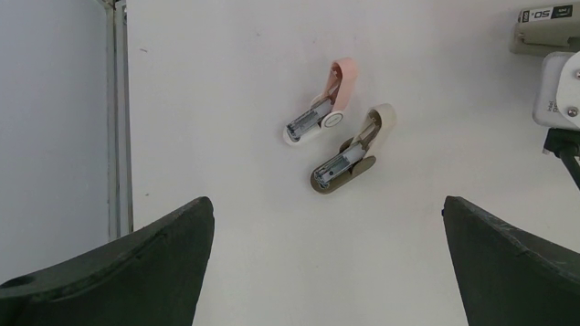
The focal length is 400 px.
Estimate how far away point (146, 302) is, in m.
0.095
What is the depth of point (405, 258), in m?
0.349
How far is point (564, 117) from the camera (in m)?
0.213
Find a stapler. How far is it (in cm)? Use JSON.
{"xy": [353, 161], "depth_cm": 36.9}
